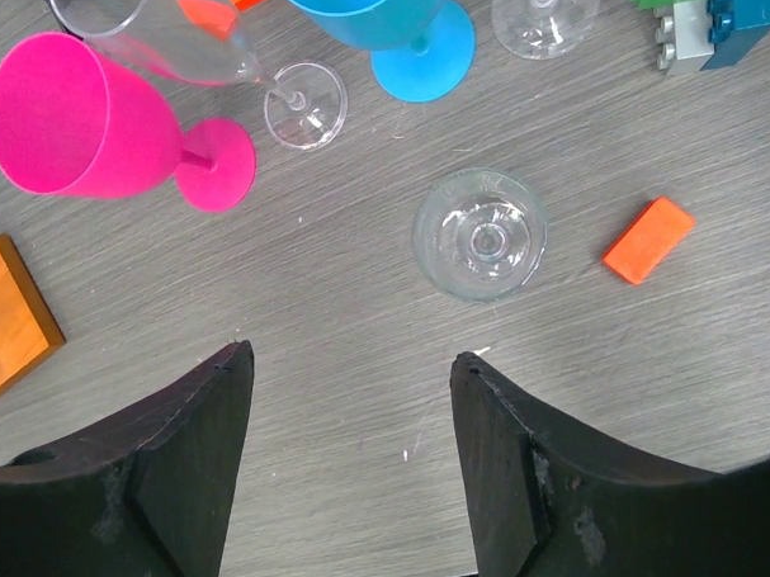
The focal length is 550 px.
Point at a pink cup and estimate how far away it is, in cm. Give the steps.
Position in the image: (85, 137)
Edges: (87, 196), (147, 83)
Apparent span = √((147 − 87)² + (196 − 83)²) = 128 px
Physical span ≈ 7.1 cm
Distance = focal length × physical span / apparent span = 550 × 7.1 / 128 = 30.5 cm
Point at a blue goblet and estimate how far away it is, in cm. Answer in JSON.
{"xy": [402, 23], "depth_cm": 25.6}
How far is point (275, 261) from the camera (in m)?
0.43
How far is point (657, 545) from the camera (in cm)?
5.2
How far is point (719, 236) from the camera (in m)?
0.34
